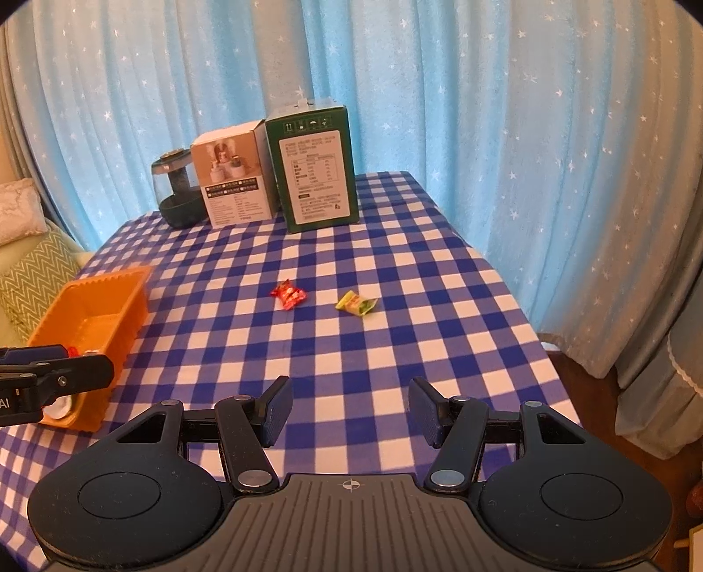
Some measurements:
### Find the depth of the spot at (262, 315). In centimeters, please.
41.5cm

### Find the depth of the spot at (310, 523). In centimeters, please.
4.5cm

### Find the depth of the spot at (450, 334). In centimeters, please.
35.9cm

